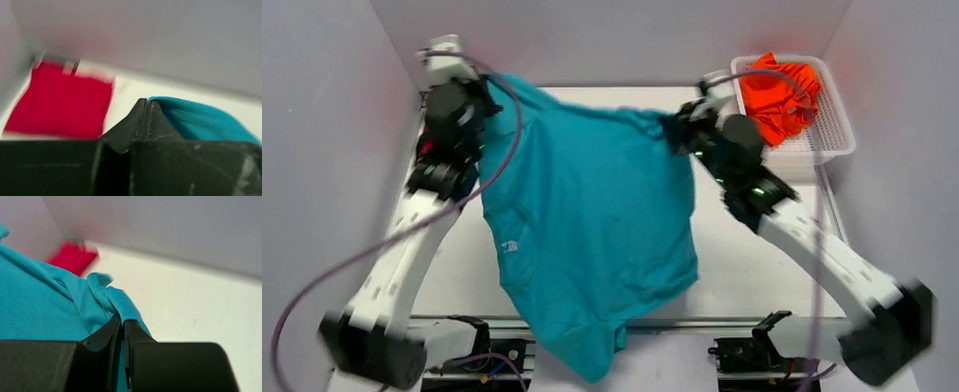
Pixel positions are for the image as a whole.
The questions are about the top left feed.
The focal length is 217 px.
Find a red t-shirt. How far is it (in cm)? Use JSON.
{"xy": [61, 106], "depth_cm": 55.3}
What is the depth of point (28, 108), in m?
0.532
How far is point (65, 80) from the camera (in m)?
0.613
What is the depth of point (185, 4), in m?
0.496
